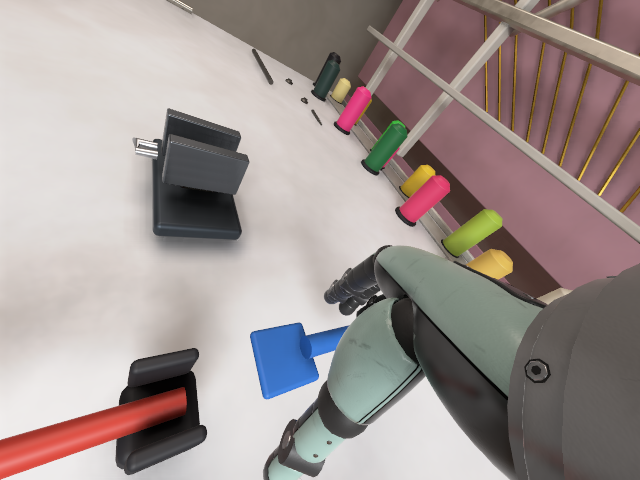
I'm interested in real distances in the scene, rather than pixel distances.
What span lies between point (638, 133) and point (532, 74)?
63.0 cm

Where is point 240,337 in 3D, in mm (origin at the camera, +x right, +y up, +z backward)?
(-122, -150, -377)

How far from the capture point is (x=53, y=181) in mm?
377

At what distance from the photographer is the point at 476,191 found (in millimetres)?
1669

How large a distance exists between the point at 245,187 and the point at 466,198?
8.177ft

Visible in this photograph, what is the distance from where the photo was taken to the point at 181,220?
0.40m

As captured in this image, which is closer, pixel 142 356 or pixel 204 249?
pixel 142 356

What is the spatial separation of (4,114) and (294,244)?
1.757 feet

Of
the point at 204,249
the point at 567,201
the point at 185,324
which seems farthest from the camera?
the point at 567,201

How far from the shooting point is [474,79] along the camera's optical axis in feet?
5.62

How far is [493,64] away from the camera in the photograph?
1.63 meters

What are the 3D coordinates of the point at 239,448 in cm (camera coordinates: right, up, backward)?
(-9.7, -25.0, -29.4)

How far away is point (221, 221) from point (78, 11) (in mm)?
876

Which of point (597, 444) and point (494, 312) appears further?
point (494, 312)

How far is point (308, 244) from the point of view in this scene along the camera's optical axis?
0.60 metres

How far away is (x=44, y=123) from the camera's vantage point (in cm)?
43.2

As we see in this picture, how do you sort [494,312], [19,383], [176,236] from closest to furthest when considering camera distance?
[494,312] → [19,383] → [176,236]

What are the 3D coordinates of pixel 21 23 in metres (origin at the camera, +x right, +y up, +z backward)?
(-0.683, 0.495, -0.562)

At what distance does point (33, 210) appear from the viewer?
1.110ft

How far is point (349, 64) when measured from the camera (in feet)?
10.74

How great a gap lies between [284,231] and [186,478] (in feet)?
1.41

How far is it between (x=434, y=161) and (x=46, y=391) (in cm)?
310.5

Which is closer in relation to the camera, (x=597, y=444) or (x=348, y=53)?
(x=597, y=444)
